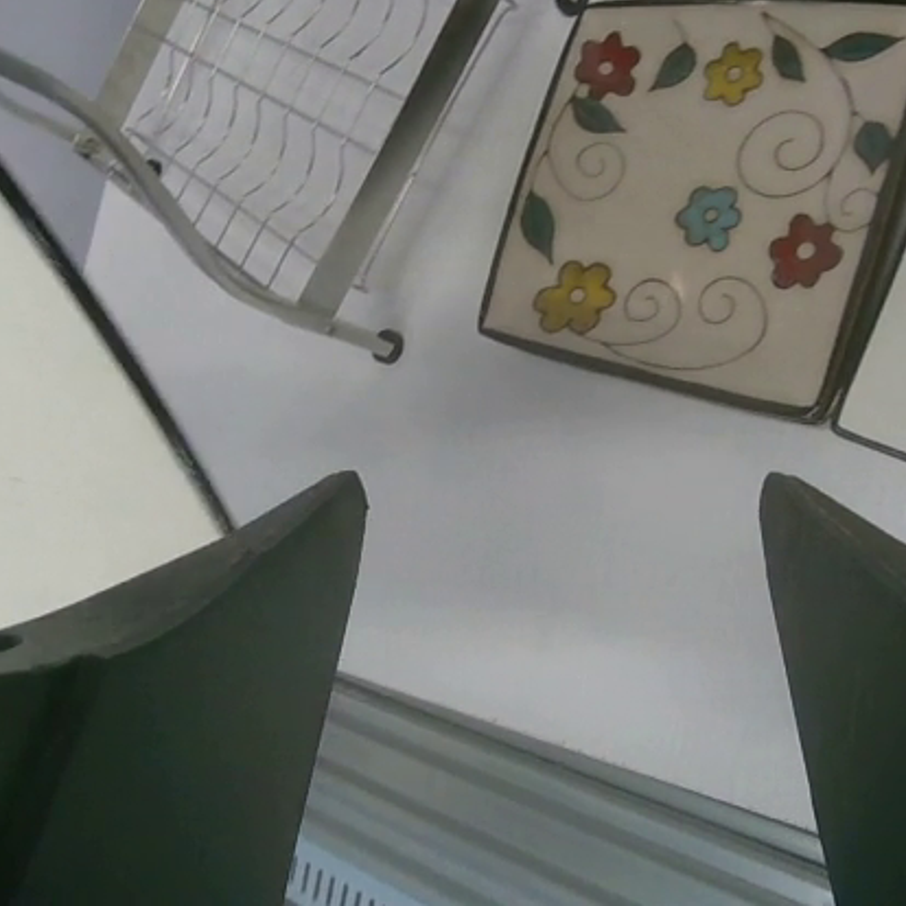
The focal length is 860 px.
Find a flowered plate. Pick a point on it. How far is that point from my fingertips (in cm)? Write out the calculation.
Where the fingertips would meet: pixel (555, 493), depth ≈ 14.9 cm
Flowered plate: pixel (703, 195), depth ≈ 45.3 cm
Forward = object depth - fingertip depth = 45.3 - 14.9 = 30.4 cm
Right of the fingertips ≈ 7.6 cm
Down from the fingertips ≈ -12.2 cm
Total distance = sqrt(forward^2 + right^2 + down^2) = sqrt(30.4^2 + 7.6^2 + (-12.2)^2) = 33.6 cm
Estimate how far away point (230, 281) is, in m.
0.460
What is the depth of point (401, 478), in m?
0.554
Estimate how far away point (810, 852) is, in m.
0.381
